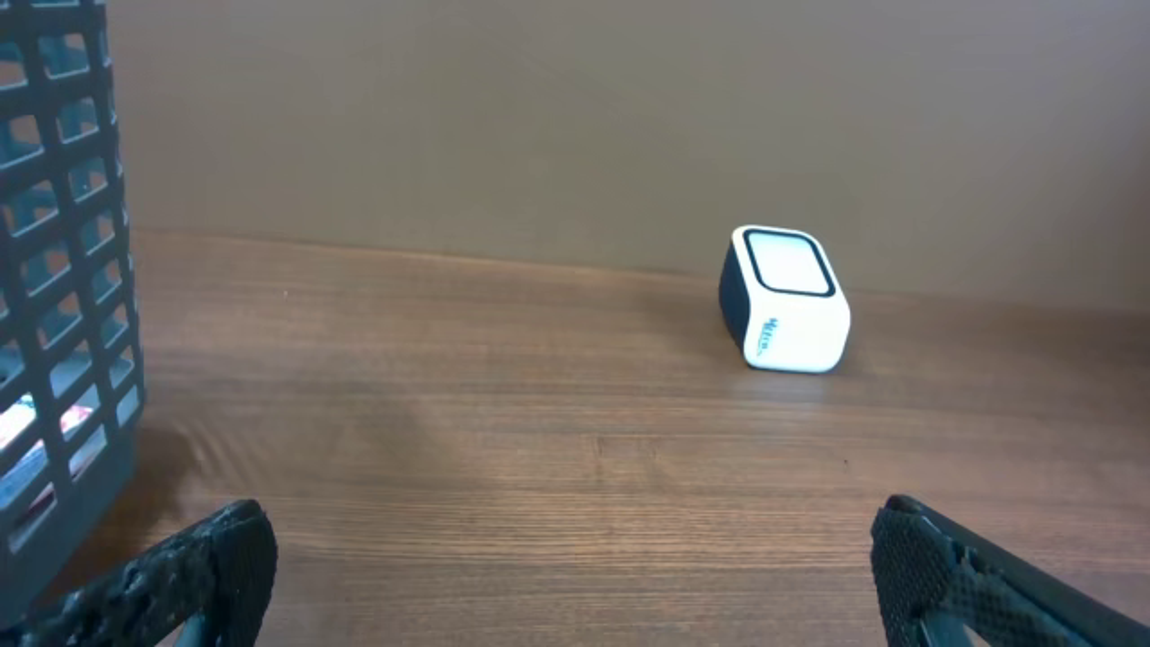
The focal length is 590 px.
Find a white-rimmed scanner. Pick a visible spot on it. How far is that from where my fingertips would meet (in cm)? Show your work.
Where the fingertips would meet: at (571, 531), depth ≈ 9.5 cm
White-rimmed scanner: at (780, 293), depth ≈ 48.7 cm
Forward = object depth − fingertip depth = 48.7 − 9.5 = 39.2 cm
Right of the fingertips ≈ 17.1 cm
Down from the fingertips ≈ -6.0 cm
Total distance = √(forward² + right² + down²) = √(39.2² + 17.1² + (-6.0)²) = 43.2 cm
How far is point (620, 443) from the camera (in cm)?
39.5
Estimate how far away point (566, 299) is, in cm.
57.1
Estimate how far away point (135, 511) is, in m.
0.296
